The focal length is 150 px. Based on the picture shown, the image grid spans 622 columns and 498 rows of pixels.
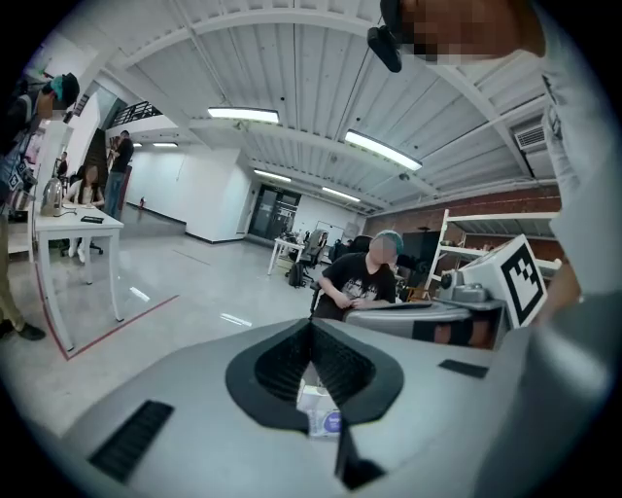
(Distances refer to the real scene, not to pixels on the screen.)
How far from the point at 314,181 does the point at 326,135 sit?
2050mm

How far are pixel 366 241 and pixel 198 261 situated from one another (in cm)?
279.5

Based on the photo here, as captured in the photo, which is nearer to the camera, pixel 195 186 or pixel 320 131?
pixel 320 131

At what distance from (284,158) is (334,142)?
179.6cm

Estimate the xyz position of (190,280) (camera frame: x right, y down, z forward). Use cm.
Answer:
(-161.0, 43.9, 162.2)

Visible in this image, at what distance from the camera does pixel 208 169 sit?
343.4 cm

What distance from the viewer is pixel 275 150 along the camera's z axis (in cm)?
331.9

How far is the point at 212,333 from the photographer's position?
3.296 ft

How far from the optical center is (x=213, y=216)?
362.4cm

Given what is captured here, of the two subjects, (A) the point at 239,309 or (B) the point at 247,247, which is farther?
(B) the point at 247,247

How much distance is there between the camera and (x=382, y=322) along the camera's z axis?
104 mm

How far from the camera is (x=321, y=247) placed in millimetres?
3256

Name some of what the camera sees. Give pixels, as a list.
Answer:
- wipes packet [327,418]

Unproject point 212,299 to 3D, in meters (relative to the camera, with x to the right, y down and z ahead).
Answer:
(-1.144, 0.596, 1.466)

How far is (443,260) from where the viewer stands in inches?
81.48

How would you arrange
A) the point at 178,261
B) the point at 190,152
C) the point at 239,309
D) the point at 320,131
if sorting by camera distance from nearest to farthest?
the point at 239,309 < the point at 178,261 < the point at 320,131 < the point at 190,152

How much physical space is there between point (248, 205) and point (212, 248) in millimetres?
2150

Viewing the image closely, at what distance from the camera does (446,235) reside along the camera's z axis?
2140 millimetres
